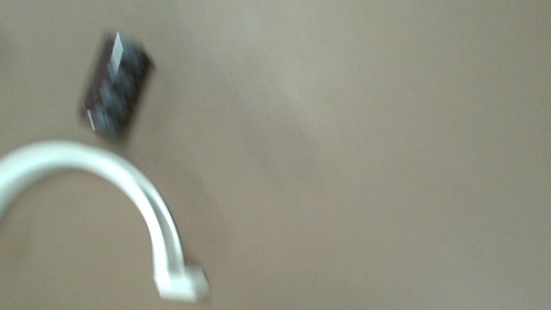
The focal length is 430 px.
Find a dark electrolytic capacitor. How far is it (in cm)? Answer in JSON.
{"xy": [123, 68], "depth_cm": 28.2}
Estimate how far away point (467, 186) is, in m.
0.266
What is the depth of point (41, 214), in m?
0.316
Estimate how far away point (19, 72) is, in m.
0.322
